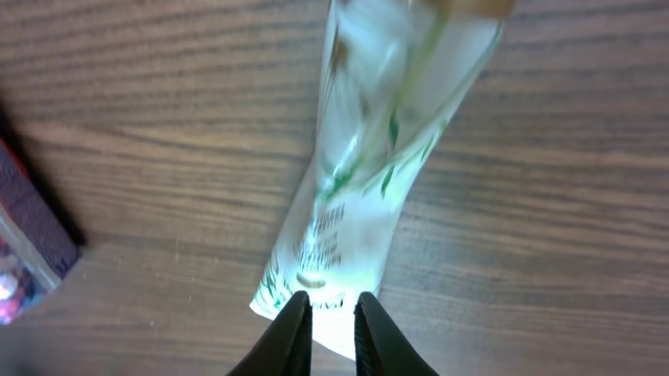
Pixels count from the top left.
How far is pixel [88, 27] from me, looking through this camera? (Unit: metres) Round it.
Roughly 0.15 m.
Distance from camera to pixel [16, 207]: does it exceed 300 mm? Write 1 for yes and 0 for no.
0
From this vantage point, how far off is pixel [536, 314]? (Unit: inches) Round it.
Roughly 7 in.
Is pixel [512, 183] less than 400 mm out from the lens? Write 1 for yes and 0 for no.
1
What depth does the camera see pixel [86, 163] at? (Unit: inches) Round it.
Roughly 8 in.
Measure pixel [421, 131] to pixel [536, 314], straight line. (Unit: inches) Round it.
Roughly 5 in.
